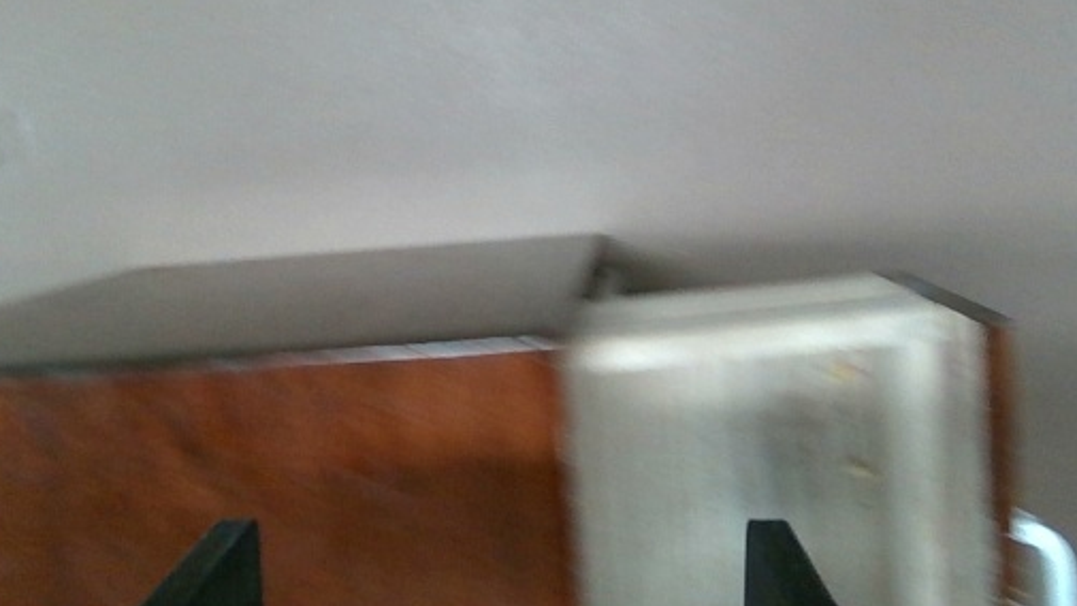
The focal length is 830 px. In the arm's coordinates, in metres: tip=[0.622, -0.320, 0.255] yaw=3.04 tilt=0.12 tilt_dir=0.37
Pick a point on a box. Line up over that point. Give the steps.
Box: pixel (295, 517)
Going straight down, the gripper lands at: (538, 432)
Offset right in the image ≈ -0.069 m
Offset up in the image ≈ -0.026 m
Image right, in the arm's axes = (cos(yaw), sin(yaw)) = (cos(3.04), sin(3.04)) = (-0.995, 0.101)
Image up, in the arm's axes = (-sin(yaw), cos(yaw)) = (-0.101, -0.995)
Move = offset right × image right + offset up × image up = -0.069 × (-0.995, 0.101) + (-0.026) × (-0.101, -0.995) = (0.071, 0.019) m
Goal = tip + move = (0.622, -0.320) + (0.071, 0.019) = (0.693, -0.301) m
Length of the move = √(0.071² + 0.019²) = 0.073 m
Lined up already (within 0.02 m)? 0.073 ≥ 0.02, so no
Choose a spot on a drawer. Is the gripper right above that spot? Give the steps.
Drawer: pixel (783, 434)
Going straight down, the gripper lands at: (538, 432)
Offset right in the image ≈ 0.069 m
Offset up in the image ≈ -0.013 m
Image right, in the arm's axes = (cos(yaw), sin(yaw)) = (cos(3.04), sin(3.04)) = (-0.995, 0.101)
Image up, in the arm's axes = (-sin(yaw), cos(yaw)) = (-0.101, -0.995)
Move = offset right × image right + offset up × image up = 0.069 × (-0.995, 0.101) + (-0.013) × (-0.101, -0.995) = (-0.067, 0.020) m
Goal = tip + move = (0.622, -0.320) + (-0.067, 0.020) = (0.555, -0.300) m
Length of the move = √((-0.067)² + 0.020²) = 0.070 m
Lined up (within 0.02 m)? 0.070 ≥ 0.02, so no
